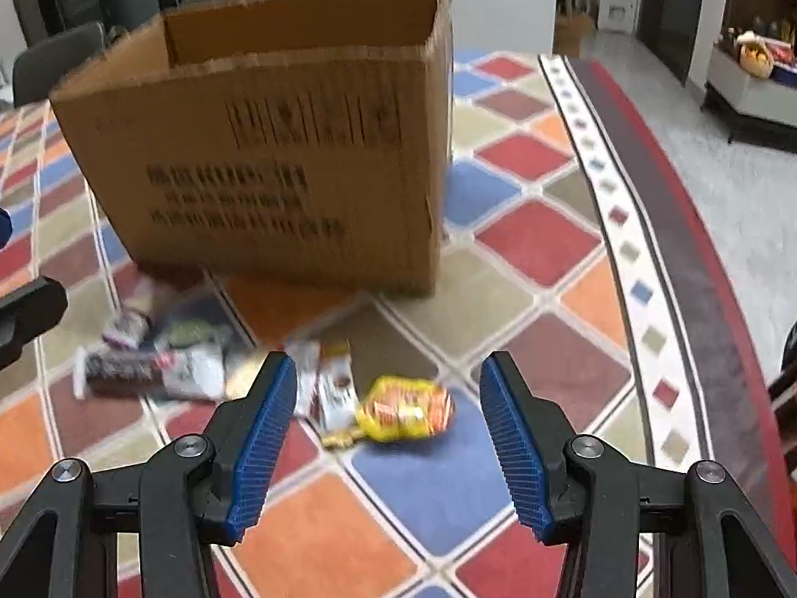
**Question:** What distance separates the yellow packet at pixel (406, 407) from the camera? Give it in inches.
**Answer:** Depth: 7.8 in.

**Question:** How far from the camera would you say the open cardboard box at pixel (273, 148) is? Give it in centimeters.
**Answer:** It's 20.3 cm away.

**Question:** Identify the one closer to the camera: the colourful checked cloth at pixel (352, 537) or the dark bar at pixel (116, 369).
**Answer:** That would be the colourful checked cloth.

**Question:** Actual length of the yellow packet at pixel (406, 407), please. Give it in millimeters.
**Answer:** Around 46 mm long.

